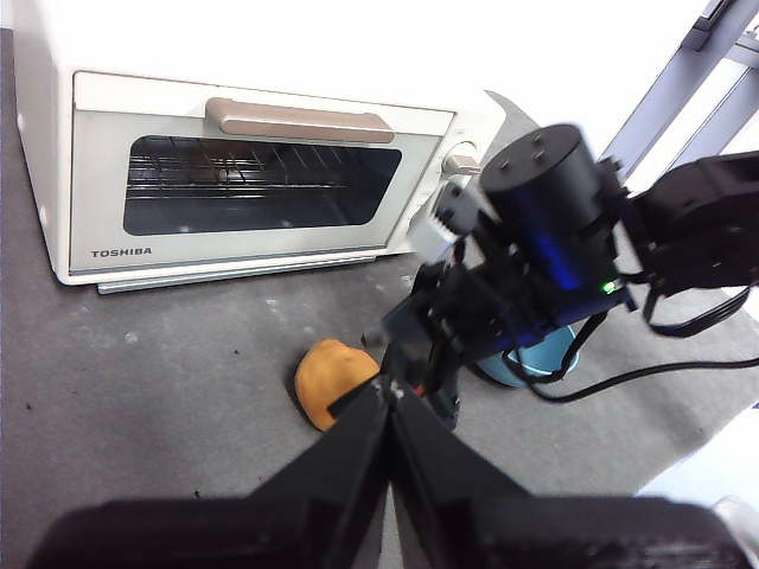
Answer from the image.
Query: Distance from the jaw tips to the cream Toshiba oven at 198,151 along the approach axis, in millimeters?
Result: About 276 millimeters.
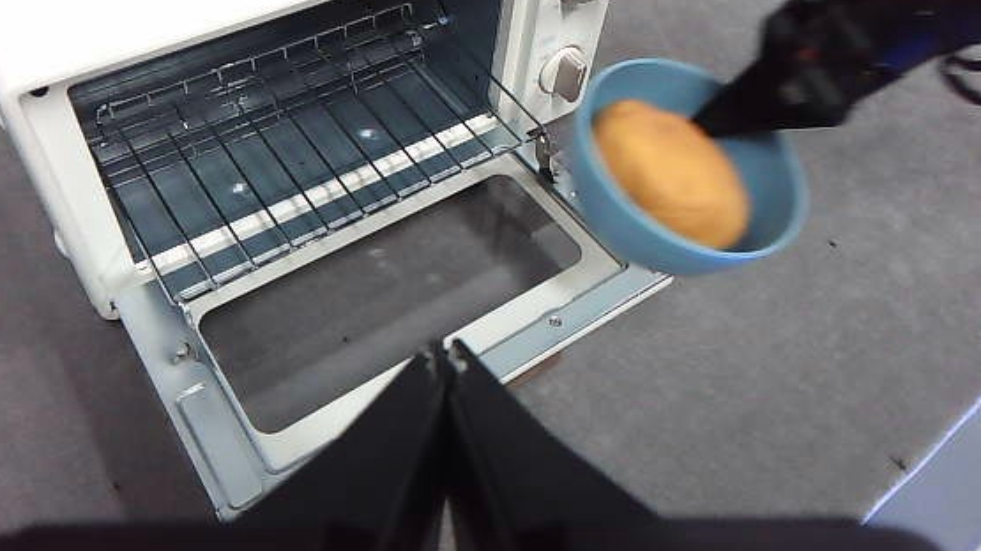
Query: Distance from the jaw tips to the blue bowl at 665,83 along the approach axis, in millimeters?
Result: About 358 millimeters.
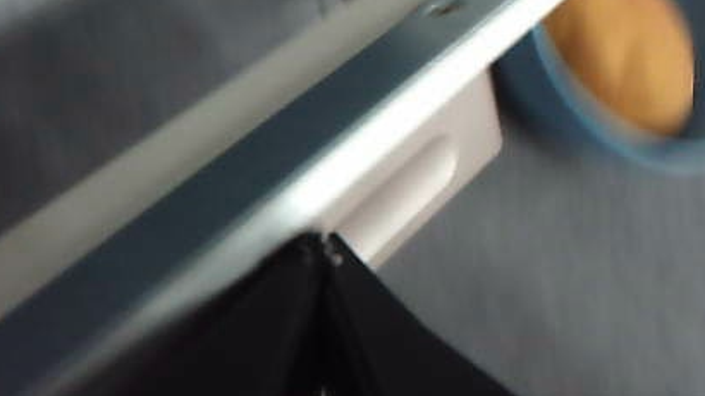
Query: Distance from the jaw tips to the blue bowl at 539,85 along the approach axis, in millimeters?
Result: About 202 millimeters.
